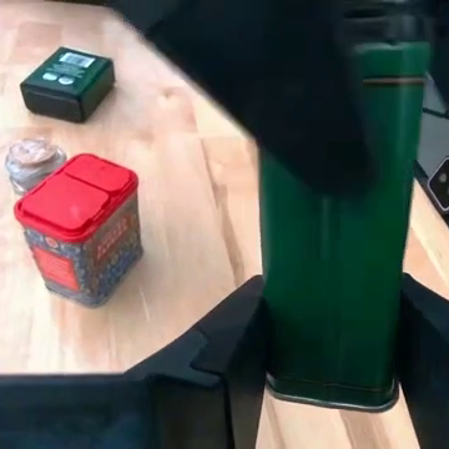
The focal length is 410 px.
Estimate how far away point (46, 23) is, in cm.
51.0
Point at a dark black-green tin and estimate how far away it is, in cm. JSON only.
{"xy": [67, 85], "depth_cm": 38.4}
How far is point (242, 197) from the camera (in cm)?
38.2
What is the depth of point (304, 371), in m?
0.090
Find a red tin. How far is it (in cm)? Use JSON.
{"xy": [76, 212], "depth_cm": 23.1}
